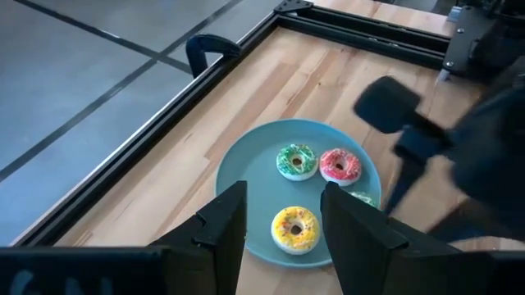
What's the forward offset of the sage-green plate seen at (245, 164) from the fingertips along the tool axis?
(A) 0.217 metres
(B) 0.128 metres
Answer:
A
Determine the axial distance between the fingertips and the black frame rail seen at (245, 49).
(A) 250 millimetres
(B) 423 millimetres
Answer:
B
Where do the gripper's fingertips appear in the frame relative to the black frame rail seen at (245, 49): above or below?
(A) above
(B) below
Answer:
B
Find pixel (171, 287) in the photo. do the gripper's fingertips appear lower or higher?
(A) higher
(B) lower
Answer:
A
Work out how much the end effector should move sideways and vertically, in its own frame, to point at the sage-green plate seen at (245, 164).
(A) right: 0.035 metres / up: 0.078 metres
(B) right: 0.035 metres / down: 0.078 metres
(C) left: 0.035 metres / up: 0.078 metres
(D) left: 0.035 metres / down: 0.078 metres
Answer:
D
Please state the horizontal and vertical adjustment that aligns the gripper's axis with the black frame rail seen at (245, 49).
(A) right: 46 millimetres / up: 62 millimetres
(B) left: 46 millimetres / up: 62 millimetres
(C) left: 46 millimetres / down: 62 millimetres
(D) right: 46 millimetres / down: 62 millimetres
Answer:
B
